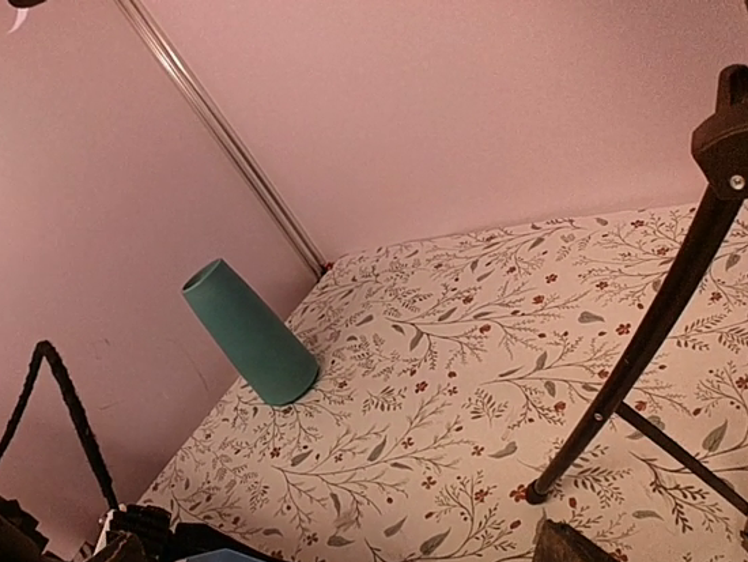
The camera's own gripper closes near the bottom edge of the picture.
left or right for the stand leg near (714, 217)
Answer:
Right
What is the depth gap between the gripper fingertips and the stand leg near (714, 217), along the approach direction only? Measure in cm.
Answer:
5.0cm
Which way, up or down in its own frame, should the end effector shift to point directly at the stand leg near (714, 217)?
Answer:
Up
